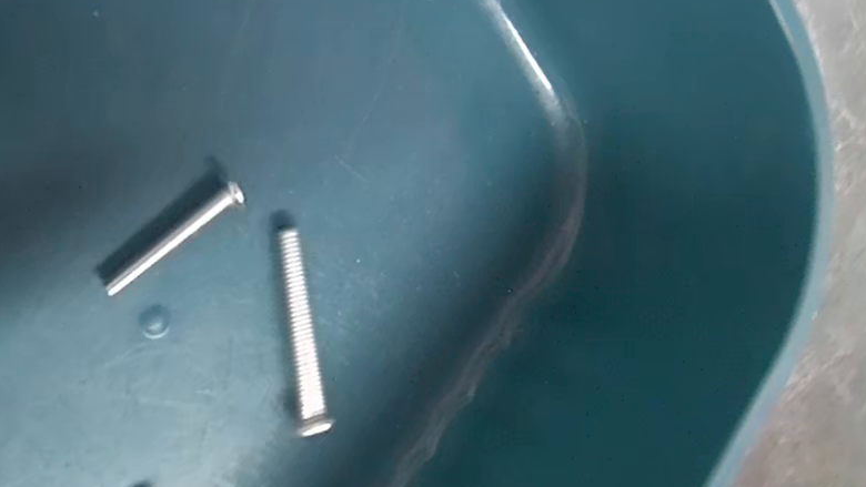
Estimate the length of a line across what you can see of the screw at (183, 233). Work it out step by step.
Physical size ~ 3.2 cm
Endpoints: (109, 294), (239, 187)
Apparent size = sqrt((239 - 109)**2 + (294 - 187)**2) = 168 px
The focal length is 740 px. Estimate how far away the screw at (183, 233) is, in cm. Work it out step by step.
Distance = focal length * physical size / apparent size = 740 * 3.2 / 168 = 14.1 cm
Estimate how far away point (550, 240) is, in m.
0.194
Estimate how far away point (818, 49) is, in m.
0.251
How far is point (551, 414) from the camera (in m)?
0.167
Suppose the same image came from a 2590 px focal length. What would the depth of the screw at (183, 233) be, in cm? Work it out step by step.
Distance = focal length * physical size / apparent size = 2590 * 3.2 / 168 = 49.3 cm
